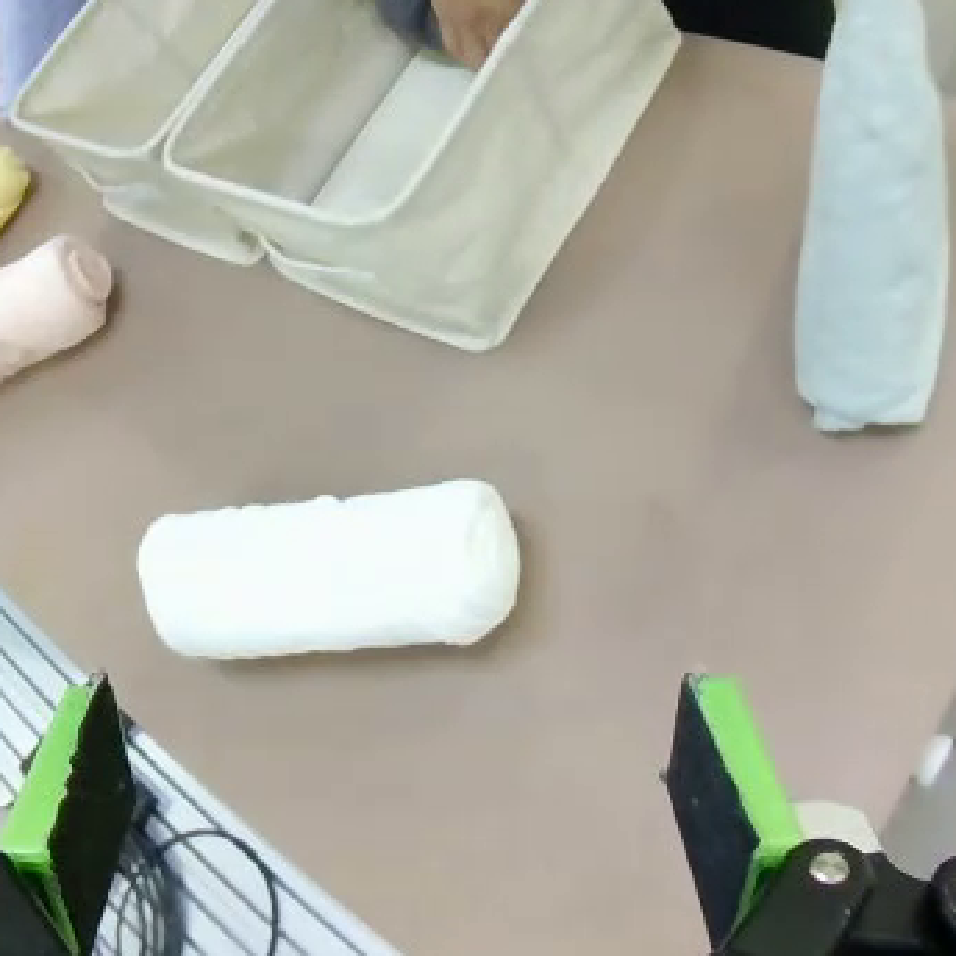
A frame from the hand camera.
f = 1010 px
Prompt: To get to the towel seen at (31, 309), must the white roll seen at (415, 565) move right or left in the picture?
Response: Left.

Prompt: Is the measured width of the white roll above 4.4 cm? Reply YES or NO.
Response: YES.

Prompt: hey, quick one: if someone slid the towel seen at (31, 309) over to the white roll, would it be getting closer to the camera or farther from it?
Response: Closer.

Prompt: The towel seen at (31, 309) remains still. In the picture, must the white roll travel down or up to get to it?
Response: Up.

